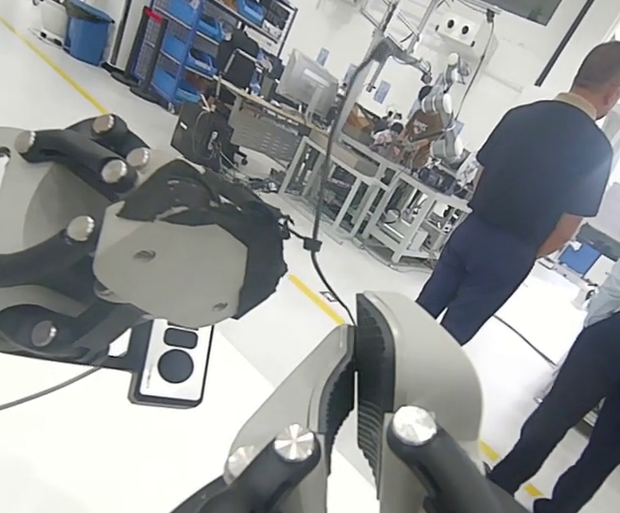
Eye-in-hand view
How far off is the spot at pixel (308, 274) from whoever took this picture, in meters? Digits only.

3.108

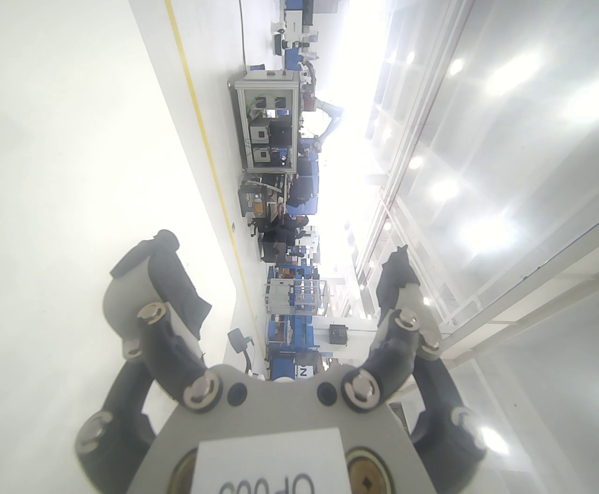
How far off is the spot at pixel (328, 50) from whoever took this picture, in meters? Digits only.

4.893

